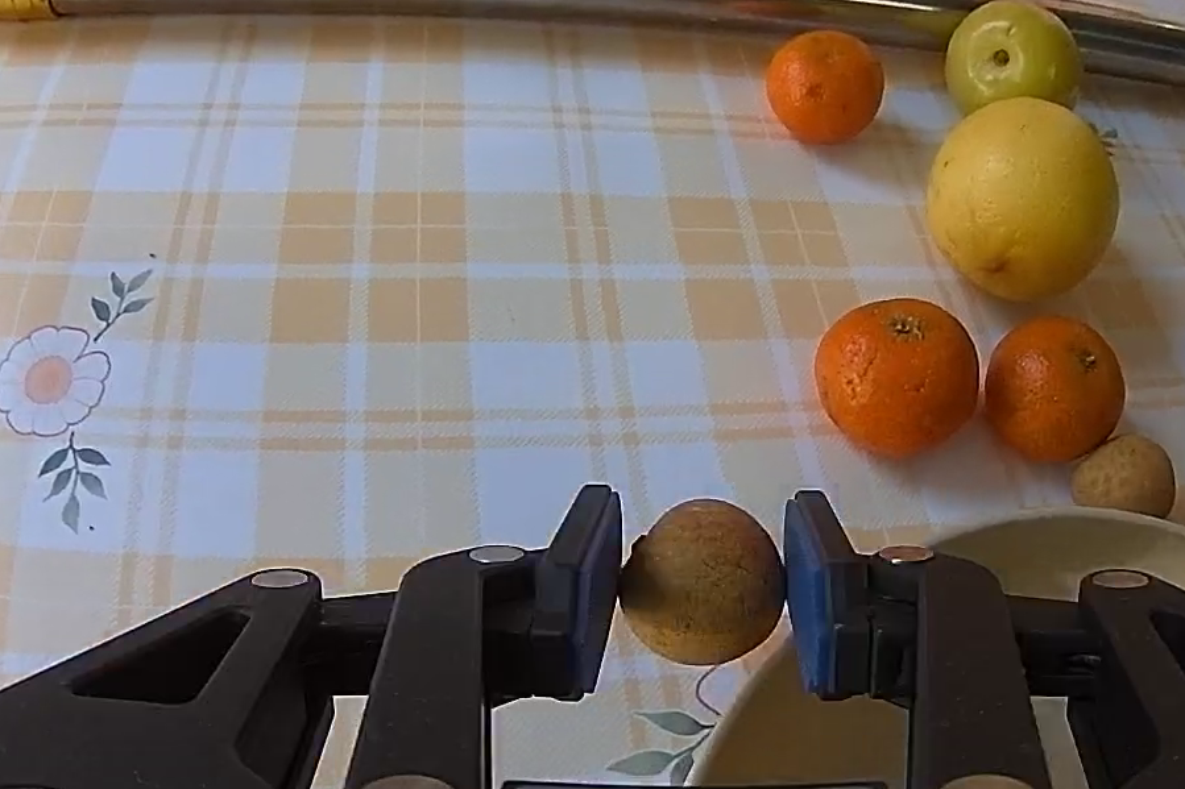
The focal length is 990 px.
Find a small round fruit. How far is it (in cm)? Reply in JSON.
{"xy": [703, 577], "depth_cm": 12.9}
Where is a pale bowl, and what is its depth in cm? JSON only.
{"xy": [1047, 545], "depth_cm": 20.3}
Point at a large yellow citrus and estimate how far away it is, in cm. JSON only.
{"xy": [1024, 196], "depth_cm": 24.7}
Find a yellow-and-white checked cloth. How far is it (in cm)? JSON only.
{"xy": [322, 245], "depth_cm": 24.0}
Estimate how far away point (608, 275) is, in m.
0.26
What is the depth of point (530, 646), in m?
0.10
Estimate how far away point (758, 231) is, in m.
0.28
